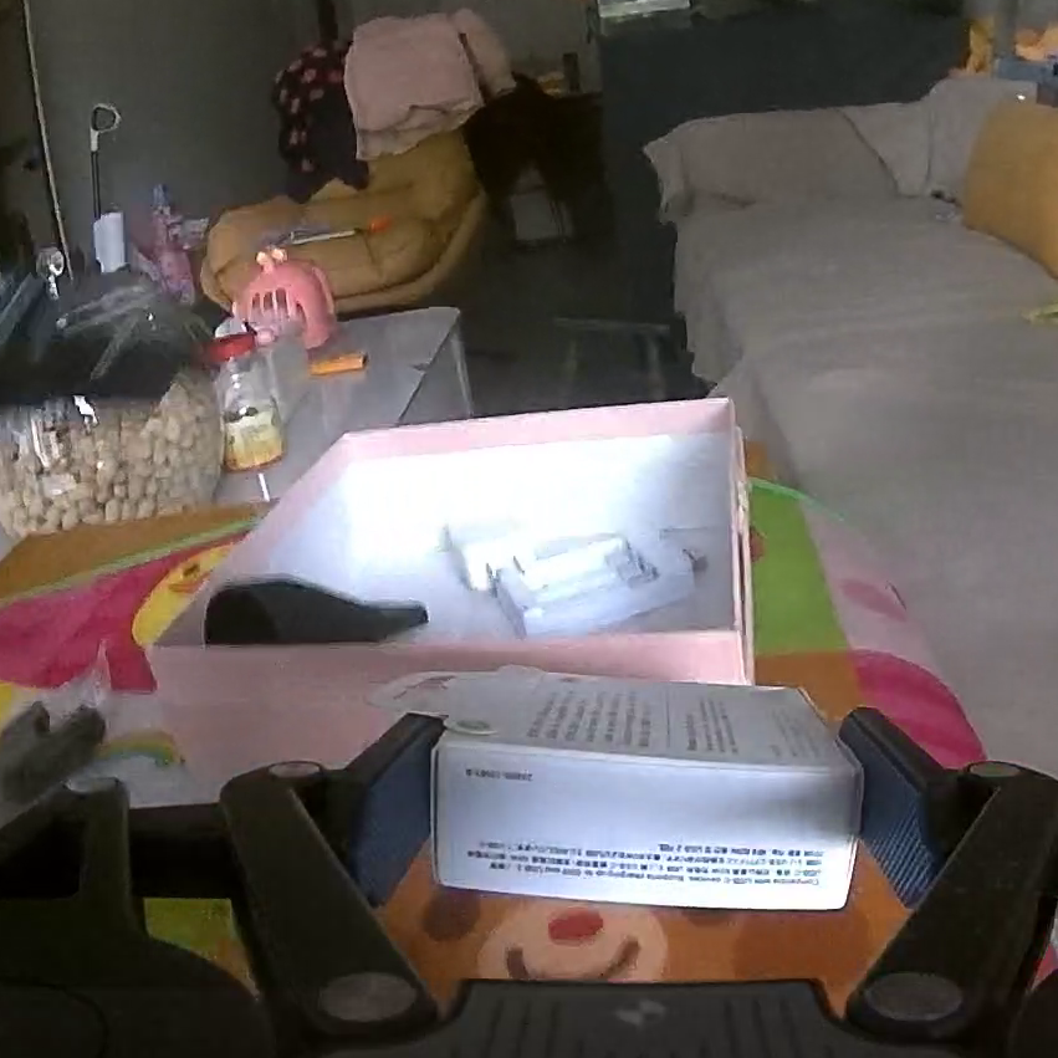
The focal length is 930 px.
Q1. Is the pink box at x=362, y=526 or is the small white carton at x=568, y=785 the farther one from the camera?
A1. The pink box.

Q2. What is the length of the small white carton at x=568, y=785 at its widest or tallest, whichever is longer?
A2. 5.8 cm.

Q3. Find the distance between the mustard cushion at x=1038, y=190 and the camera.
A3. 122.1 cm.

